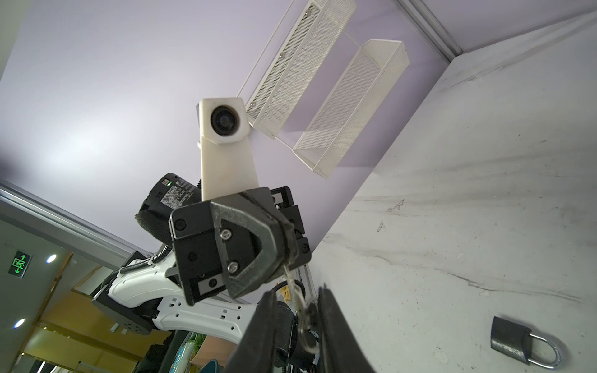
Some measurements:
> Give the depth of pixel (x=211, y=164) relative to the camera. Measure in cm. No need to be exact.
~17 centimetres
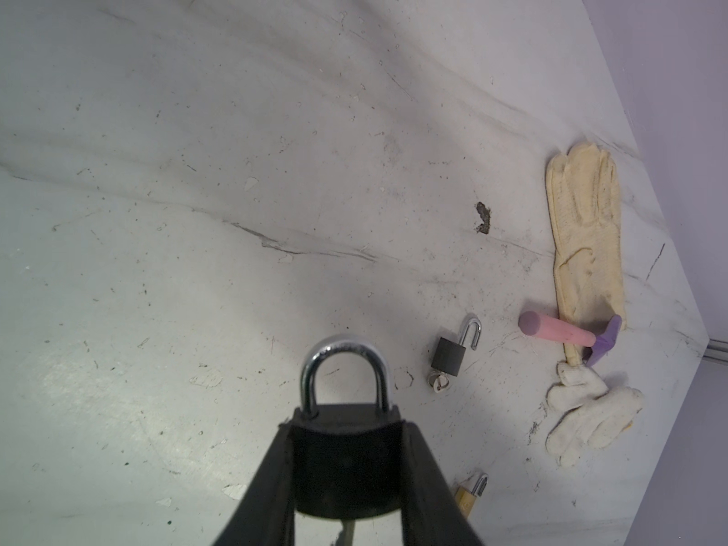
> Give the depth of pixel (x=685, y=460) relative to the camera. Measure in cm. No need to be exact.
~57 centimetres
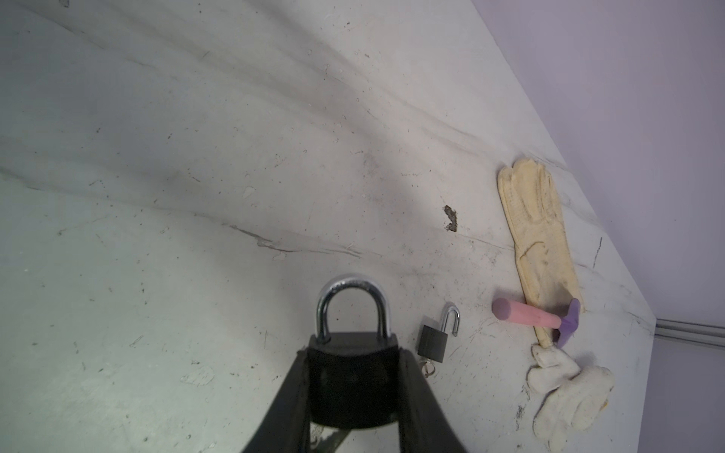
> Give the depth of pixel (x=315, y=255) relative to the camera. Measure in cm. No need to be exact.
~23 centimetres
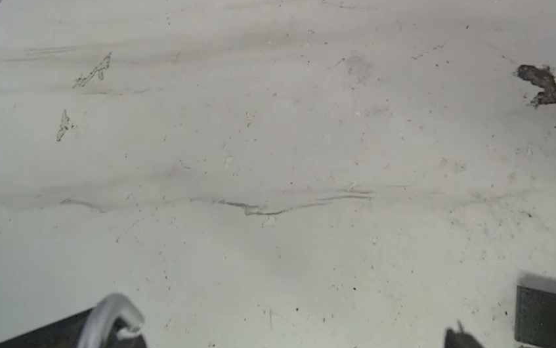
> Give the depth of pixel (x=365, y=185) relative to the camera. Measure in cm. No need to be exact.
~31 centimetres
